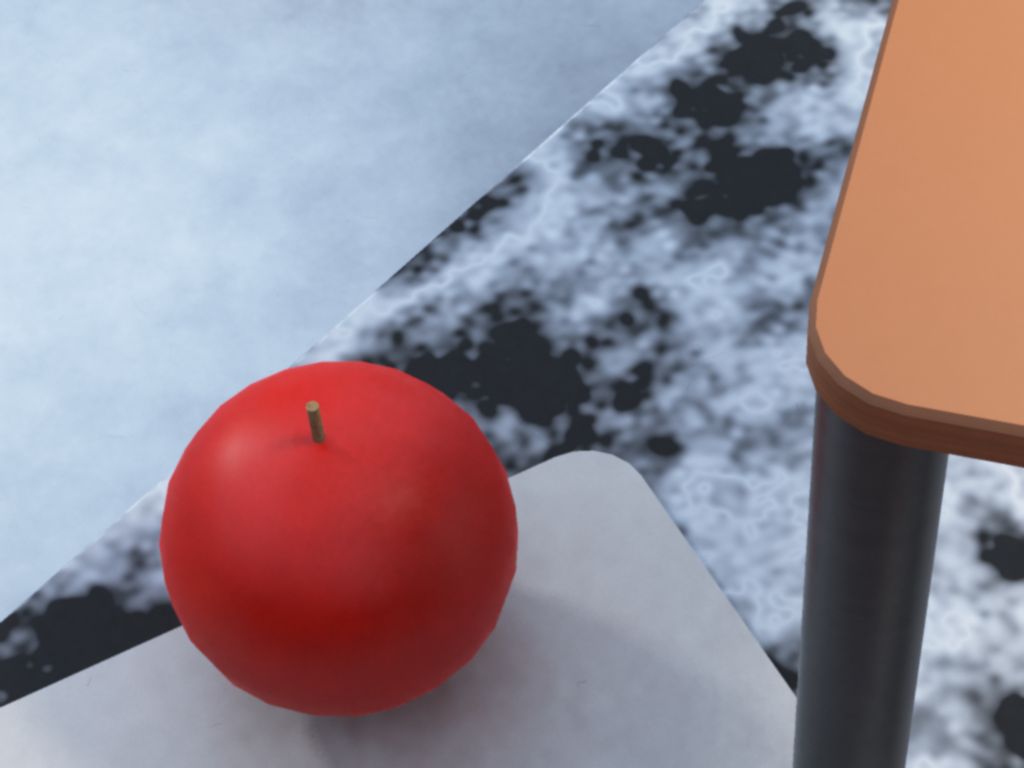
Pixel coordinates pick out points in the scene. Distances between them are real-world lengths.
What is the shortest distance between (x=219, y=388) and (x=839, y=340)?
1332mm

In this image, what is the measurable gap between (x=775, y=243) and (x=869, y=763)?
8.44 inches

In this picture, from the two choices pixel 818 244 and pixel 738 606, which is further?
pixel 818 244

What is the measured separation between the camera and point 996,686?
487 mm

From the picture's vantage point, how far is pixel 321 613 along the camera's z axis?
1.454 ft

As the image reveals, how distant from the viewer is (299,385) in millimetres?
463

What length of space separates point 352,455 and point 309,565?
0.91 inches

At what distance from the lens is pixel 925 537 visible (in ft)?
1.087

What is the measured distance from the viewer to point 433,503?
17.67 inches

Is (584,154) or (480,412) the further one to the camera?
(584,154)

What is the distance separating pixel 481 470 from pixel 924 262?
0.586 ft

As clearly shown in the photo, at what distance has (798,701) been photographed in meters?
0.378

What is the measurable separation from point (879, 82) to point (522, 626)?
21.2cm

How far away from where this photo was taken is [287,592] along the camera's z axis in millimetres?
443

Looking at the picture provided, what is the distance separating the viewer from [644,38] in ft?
5.875

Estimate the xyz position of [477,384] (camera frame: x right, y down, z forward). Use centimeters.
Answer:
(-0.8, 0.0, 54.7)

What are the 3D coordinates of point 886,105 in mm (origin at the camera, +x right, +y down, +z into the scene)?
(51, -38, 314)

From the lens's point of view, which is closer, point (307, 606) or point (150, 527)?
point (307, 606)

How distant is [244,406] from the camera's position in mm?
464

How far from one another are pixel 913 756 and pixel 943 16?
20.1cm

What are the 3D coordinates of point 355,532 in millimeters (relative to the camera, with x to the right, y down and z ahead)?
(-30, 28, 443)

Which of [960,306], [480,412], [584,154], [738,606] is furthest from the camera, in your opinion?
[584,154]

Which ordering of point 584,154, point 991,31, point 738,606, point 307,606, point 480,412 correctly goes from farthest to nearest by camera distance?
point 584,154 → point 480,412 → point 738,606 → point 307,606 → point 991,31
